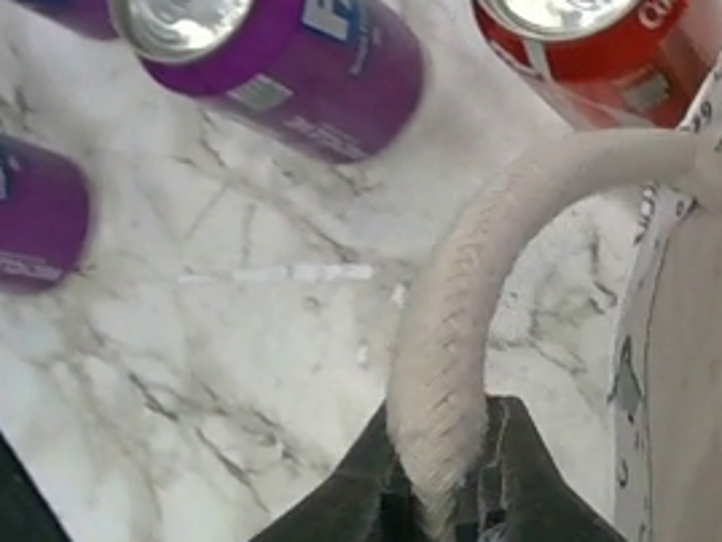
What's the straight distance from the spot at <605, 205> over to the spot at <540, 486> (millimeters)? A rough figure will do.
284
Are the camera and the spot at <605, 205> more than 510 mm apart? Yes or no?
No.
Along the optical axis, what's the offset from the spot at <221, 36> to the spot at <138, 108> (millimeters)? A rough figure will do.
158
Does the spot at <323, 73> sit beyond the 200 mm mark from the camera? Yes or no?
Yes.
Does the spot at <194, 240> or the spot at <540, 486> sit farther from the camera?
spot at <194, 240>
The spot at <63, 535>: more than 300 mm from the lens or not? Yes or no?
Yes.
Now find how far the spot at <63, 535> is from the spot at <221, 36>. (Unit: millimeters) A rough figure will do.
246
